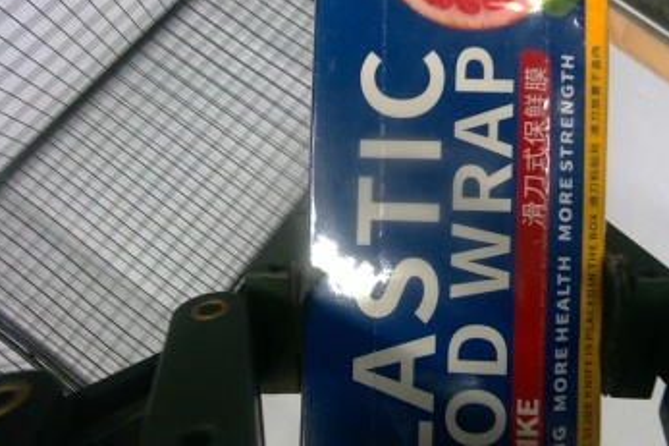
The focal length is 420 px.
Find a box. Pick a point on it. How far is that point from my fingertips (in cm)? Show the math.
Where the fingertips would meet: pixel (431, 238), depth ≈ 11.2 cm
Box: pixel (459, 126), depth ≈ 6.4 cm
Ahead = object depth − fingertip depth = 6.4 − 11.2 = -4.8 cm
Right of the fingertips ≈ 0.1 cm
Down from the fingertips ≈ -2.0 cm
Distance = √(ahead² + right² + down²) = √((-4.8)² + 0.1² + (-2.0)²) = 5.2 cm
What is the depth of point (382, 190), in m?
0.064
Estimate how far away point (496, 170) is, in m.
0.064
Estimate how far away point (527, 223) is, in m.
0.064
